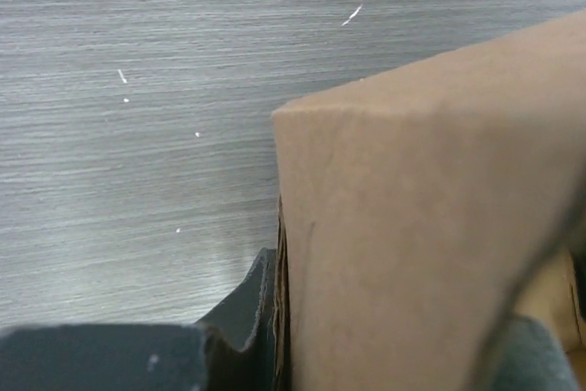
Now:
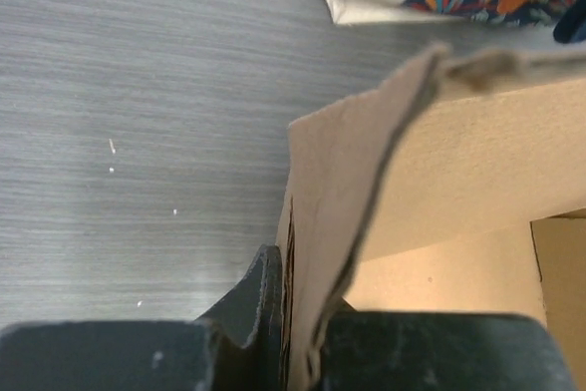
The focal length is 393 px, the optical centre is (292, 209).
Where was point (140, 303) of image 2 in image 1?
[178, 231]
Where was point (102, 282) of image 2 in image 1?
[137, 214]
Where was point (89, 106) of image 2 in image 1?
[91, 38]
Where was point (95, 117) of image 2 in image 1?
[99, 48]
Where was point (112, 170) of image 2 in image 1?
[126, 100]
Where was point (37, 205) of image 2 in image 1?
[60, 147]
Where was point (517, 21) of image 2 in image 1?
out of view
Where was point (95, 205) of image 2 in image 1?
[116, 139]
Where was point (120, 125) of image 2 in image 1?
[125, 53]
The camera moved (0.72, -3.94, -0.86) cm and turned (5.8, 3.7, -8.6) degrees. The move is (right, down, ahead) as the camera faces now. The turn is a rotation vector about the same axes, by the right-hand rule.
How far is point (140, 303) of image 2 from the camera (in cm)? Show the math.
Same point in image 1: (178, 231)
Lens distortion: small
With the camera's turn undone = (178, 231) rotated by (-5.8, -3.7, 8.6) degrees = (144, 252)
Shift in y = 252 − 303 = -51 px
Pixels from centre = 252 − 209 = 43 px
Depth = (focal length × move down − pixels from centre × move ahead) ÷ shift = (393 × (-3.94) − 43 × (-0.86)) ÷ (-51) = (-1548.42 − (-36.98)) ÷ (-51) = -1511.44 ÷ (-51) = 29.6 cm
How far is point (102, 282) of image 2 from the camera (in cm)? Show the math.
Same point in image 1: (137, 214)
Lens distortion: small
With the camera's turn undone = (137, 214) rotated by (-5.8, -3.7, 8.6) degrees = (104, 229)
Shift in y = 229 − 282 = -53 px
Pixels from centre = 229 − 209 = 20 px
Depth = (focal length × move down − pixels from centre × move ahead) ÷ shift = (393 × (-3.94) − 20 × (-0.86)) ÷ (-53) = (-1548.42 − (-17.2)) ÷ (-53) = -1531.22 ÷ (-53) = 28.9 cm
